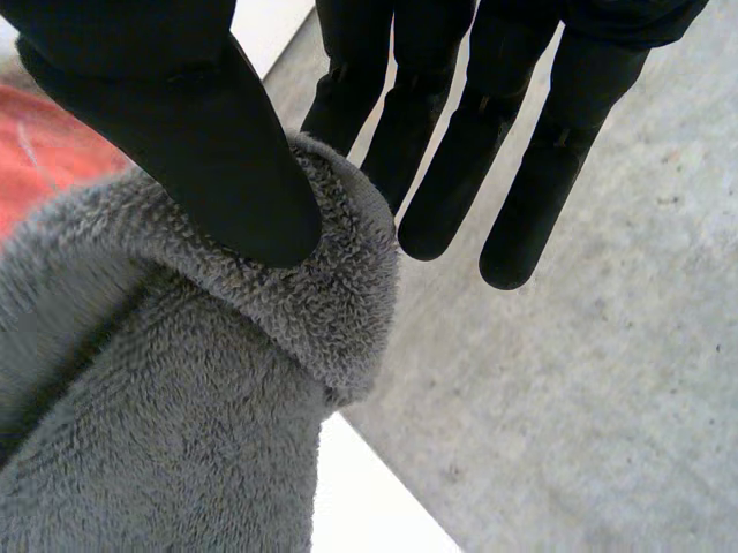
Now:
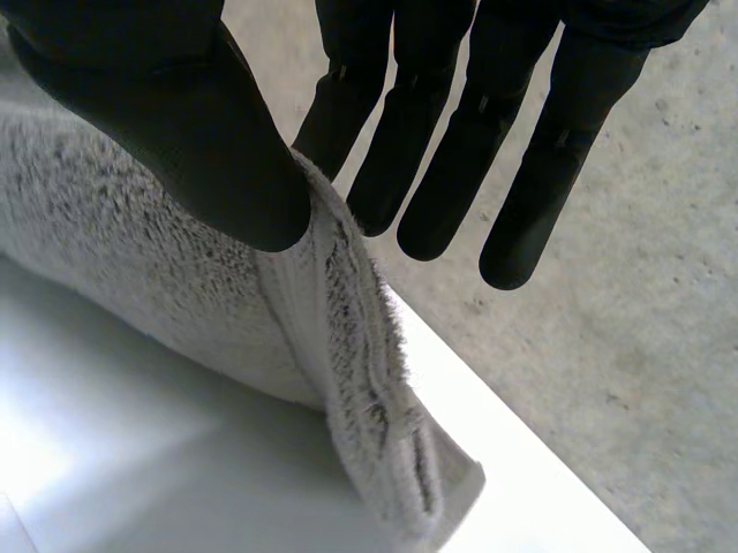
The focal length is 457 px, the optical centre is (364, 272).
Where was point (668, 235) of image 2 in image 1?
[617, 418]
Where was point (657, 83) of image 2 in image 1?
[594, 285]
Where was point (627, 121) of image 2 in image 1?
[573, 315]
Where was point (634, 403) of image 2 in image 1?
out of view
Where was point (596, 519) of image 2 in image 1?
out of view
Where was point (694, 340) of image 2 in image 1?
[653, 520]
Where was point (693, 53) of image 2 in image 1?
[619, 264]
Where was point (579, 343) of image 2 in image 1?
[549, 517]
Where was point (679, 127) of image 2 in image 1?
[616, 323]
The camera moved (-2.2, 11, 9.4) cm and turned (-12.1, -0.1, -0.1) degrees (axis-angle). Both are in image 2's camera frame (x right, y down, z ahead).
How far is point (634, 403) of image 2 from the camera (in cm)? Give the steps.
Match in image 1: out of view, so can't triangulate
Depth by eye ≈ 56.6 cm
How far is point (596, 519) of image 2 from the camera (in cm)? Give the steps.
Match in image 1: out of view, so can't triangulate
Depth by eye ≈ 53.2 cm
